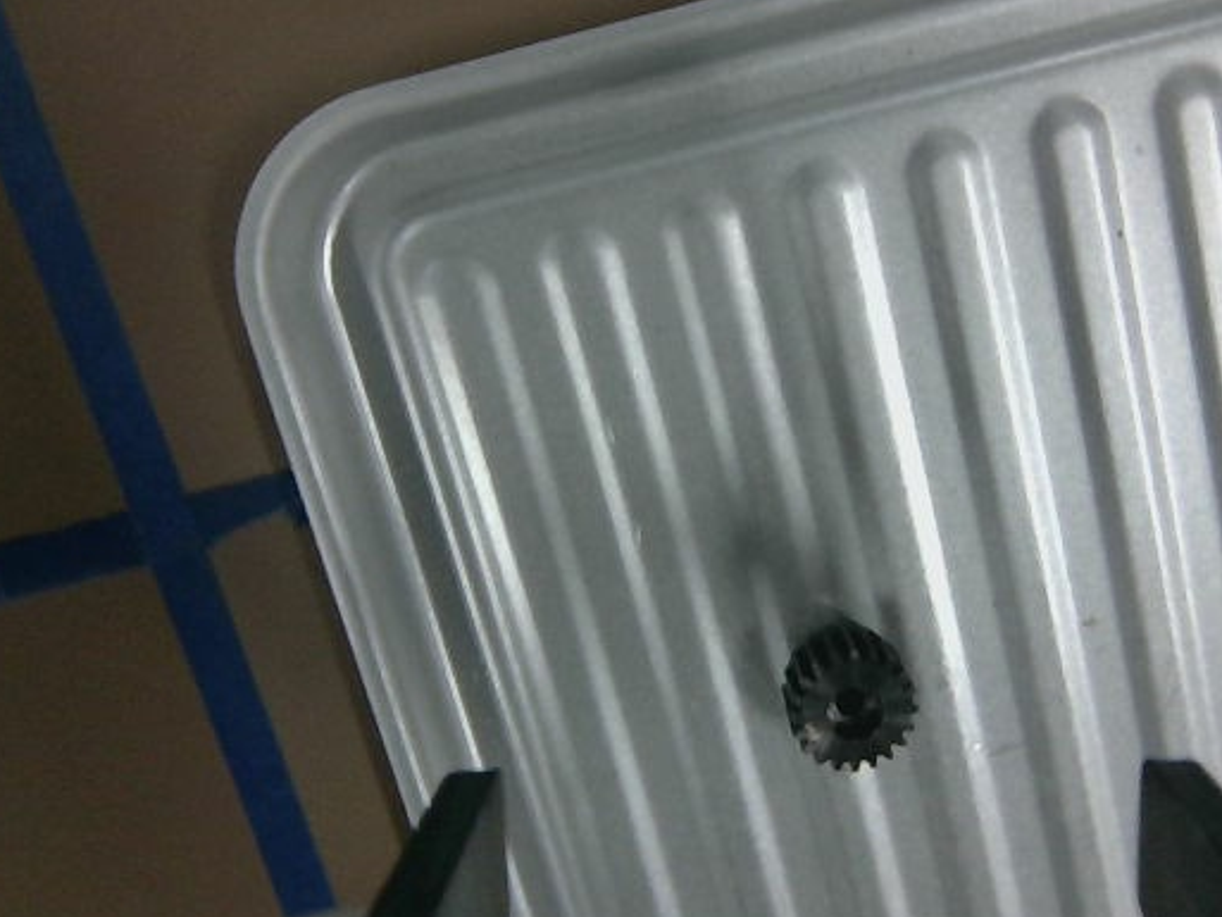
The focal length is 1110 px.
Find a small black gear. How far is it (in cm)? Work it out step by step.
Position in the image: (849, 689)
Endpoints: (815, 632), (878, 758)
Size in the image = √((878 − 815)² + (758 − 632)²) = 141 px
Real size ≈ 2.2 cm
Distance = focal length × real size / size in the image = 1110 × 2.2 / 141 = 17.3 cm
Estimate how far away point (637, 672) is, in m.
0.191
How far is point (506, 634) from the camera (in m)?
0.189
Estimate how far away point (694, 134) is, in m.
0.175
